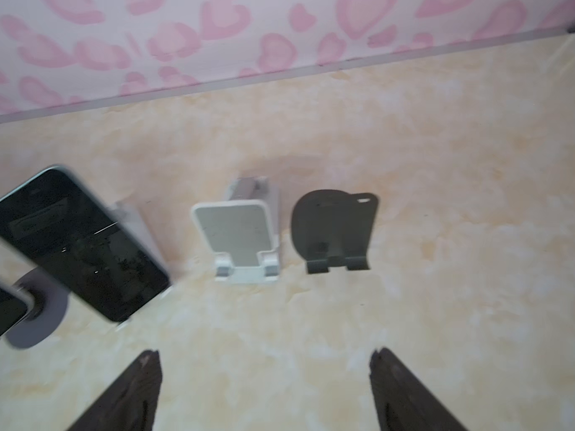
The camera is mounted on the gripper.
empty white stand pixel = <242, 231>
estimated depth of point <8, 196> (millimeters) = 188
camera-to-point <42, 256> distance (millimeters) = 214
